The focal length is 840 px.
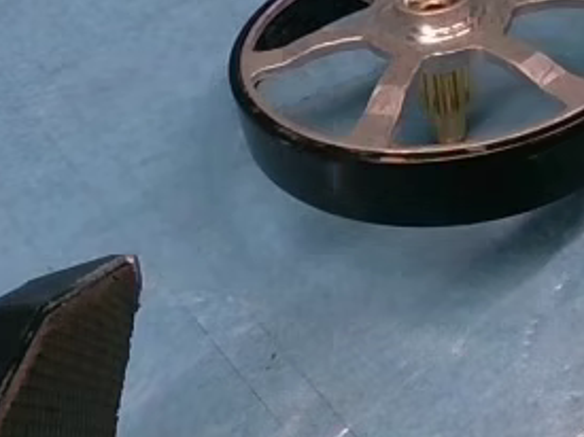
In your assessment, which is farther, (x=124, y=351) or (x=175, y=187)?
(x=175, y=187)

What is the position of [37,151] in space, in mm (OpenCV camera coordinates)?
(-56, -15, 186)

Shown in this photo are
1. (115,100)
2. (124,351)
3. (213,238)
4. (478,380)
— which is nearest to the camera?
(124,351)

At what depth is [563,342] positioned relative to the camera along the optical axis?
151 mm

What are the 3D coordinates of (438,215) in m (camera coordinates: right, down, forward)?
(0.024, -0.001, 0.139)

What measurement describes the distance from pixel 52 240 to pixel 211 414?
5.1cm

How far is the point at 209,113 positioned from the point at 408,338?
6.9 cm

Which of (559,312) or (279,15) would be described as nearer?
(559,312)

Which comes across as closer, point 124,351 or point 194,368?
point 124,351

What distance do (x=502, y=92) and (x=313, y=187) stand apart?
6.0 centimetres

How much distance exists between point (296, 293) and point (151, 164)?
0.04m

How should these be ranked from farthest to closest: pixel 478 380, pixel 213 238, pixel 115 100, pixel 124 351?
pixel 115 100 > pixel 213 238 > pixel 478 380 > pixel 124 351

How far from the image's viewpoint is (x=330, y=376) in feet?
0.50

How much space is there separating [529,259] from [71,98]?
10.9cm

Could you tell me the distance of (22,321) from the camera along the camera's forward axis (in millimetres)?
82

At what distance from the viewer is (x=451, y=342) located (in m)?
0.15

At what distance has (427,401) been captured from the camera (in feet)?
0.49

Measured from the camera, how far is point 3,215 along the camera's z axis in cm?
17.8

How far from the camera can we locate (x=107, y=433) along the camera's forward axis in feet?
0.31

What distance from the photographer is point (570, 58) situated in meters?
0.19

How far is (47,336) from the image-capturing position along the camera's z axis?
0.265ft

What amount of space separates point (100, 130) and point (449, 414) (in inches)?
3.84

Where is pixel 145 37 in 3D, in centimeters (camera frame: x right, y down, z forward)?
(-3.6, -4.4, 20.3)
